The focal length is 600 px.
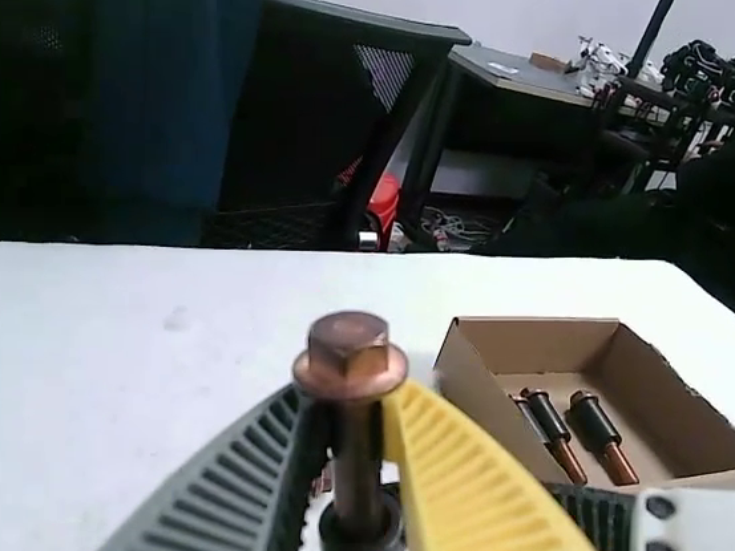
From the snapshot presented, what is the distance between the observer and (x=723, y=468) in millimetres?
355

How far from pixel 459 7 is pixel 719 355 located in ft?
5.970

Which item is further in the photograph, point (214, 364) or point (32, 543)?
point (214, 364)

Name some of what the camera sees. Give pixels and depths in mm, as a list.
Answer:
- upright bolt (351,356): 102 mm

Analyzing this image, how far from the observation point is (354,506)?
12.3 cm

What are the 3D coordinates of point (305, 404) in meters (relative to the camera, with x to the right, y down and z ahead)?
(-0.011, 0.023, 0.109)

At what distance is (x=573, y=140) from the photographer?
2.220 metres

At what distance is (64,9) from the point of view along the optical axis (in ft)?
1.377

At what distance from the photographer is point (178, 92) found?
1.434 ft

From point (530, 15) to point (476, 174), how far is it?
0.578m

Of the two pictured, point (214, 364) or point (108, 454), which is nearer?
point (108, 454)

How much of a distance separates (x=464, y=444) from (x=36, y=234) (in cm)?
53.3

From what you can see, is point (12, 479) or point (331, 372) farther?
point (12, 479)

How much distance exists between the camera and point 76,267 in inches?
16.22

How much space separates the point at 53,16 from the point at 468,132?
5.843 feet

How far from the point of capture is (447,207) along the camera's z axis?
217.0cm

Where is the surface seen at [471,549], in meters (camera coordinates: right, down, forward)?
(0.013, 0.035, 0.075)

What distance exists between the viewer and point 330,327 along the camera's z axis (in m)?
0.108
